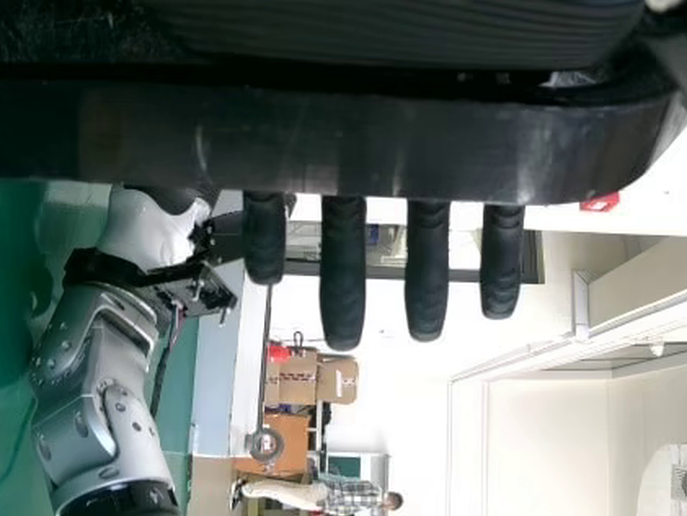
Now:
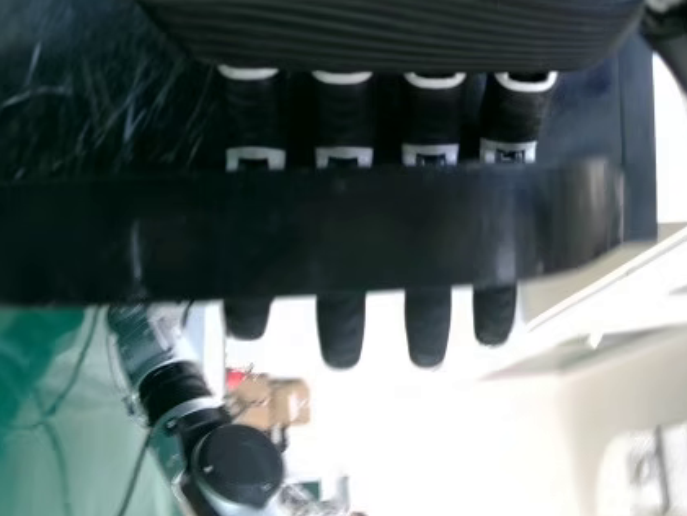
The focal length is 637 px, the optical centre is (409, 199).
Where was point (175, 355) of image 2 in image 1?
[139, 470]
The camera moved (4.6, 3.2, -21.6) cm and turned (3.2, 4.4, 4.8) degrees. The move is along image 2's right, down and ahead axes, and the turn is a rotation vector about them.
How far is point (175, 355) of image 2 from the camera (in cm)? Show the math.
Same point in image 1: (139, 470)
Lens distortion: too large to triangulate
Depth ≈ 46.3 cm
